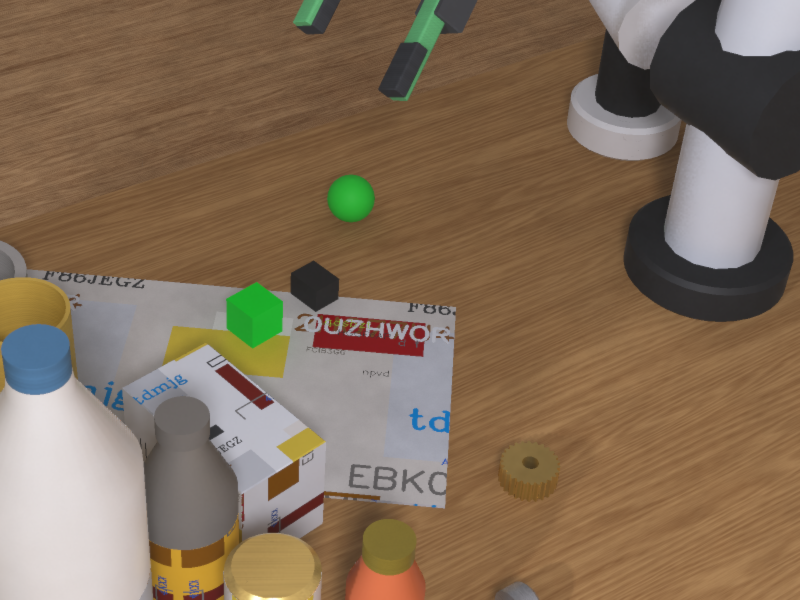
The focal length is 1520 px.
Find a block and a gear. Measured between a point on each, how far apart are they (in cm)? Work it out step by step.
Block: pixel (314, 286), depth ≈ 117.0 cm
Gear: pixel (529, 471), depth ≈ 104.3 cm
Offset in the image plane ≈ 20.1 cm
Depth offset = 117.0 - 104.3 = 12.7 cm
Distance = √(offset in the image plane² + depth offset²) = √(20.1² + 12.7²) = 23.8 cm
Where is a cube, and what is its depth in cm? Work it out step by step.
Pixel: (254, 315)
Opposite edges: (229, 329), (280, 300)
Span in the image = √((280 - 229)² + (329 - 300)²) = 59 px
Real span ≈ 4.7 cm
Distance = focal length × real span / span in the image = 1520 × 4.7 / 59 = 121.1 cm
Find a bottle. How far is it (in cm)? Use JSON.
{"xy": [189, 504], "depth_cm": 83.4}
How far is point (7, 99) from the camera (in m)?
2.841
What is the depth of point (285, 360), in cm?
113.5
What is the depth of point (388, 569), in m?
0.837
